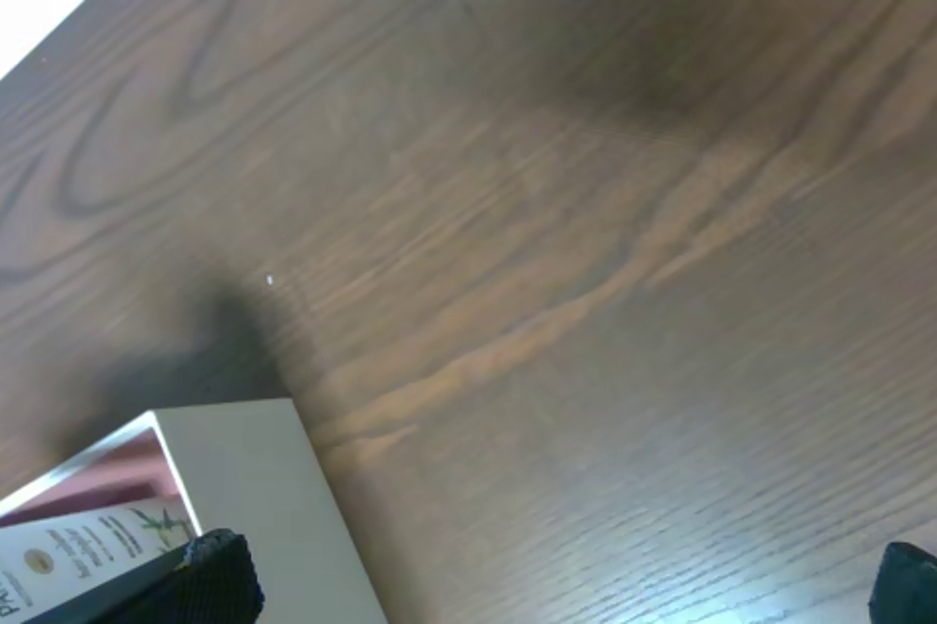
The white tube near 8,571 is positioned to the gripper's left.
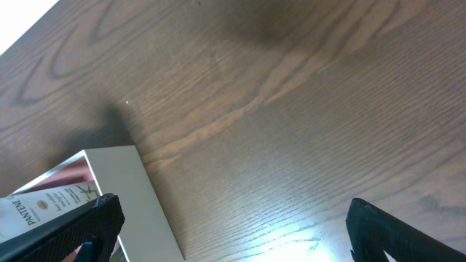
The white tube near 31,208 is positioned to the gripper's left.
